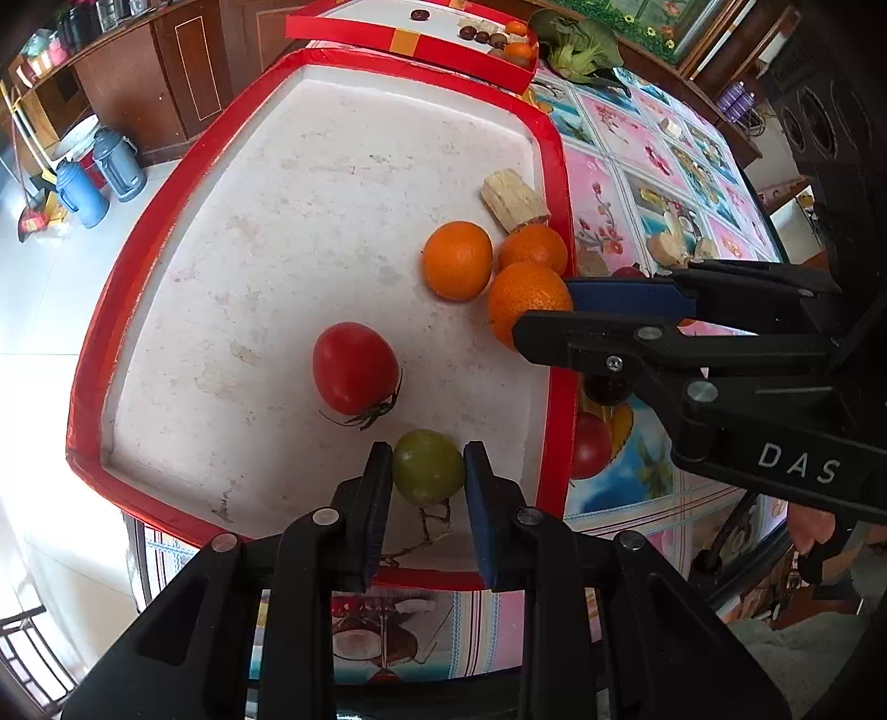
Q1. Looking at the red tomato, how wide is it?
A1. 3.1 cm

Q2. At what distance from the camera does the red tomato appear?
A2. 11.5 cm

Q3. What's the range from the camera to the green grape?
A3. 11.0 cm

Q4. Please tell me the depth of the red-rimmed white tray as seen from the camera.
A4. 10.9 cm

